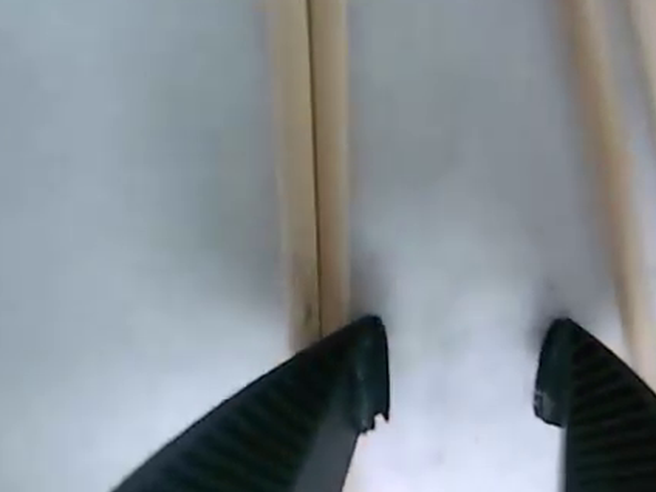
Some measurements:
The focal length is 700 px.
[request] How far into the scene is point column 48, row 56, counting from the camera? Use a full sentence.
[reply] As far as I can tell, point column 48, row 56 is 12.6 cm from the camera.
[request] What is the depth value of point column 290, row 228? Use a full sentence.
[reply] In camera coordinates, point column 290, row 228 has a depth of 13.5 cm.
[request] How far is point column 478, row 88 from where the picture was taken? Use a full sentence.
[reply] The range from the camera to point column 478, row 88 is 12.6 cm.
